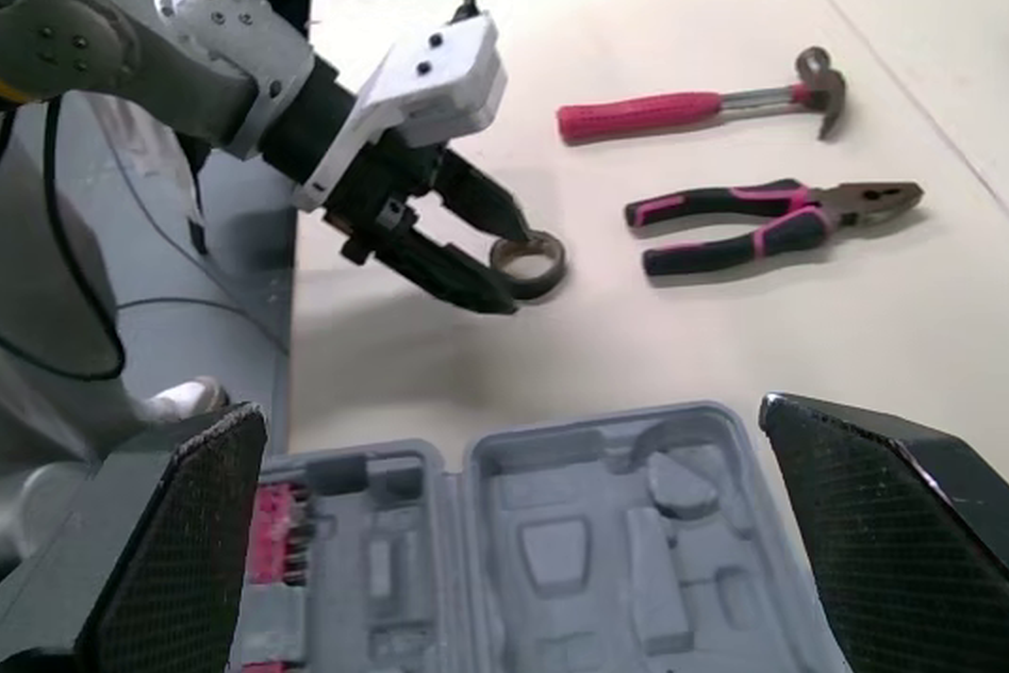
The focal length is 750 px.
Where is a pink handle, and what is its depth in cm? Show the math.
Location: (579, 123)
Endpoints: (558, 125), (721, 106)
Size in pixels = √((721 - 558)² + (125 - 106)²) = 164 px
Actual size ≈ 10.0 cm
Depth = focal length × actual size / size in pixels = 750 × 10.0 / 164 = 45.7 cm
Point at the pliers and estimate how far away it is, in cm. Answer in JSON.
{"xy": [806, 213], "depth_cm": 38.2}
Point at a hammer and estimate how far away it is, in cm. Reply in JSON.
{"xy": [819, 91], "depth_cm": 44.8}
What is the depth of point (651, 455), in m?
0.319
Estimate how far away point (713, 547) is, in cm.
29.2
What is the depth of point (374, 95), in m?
0.294
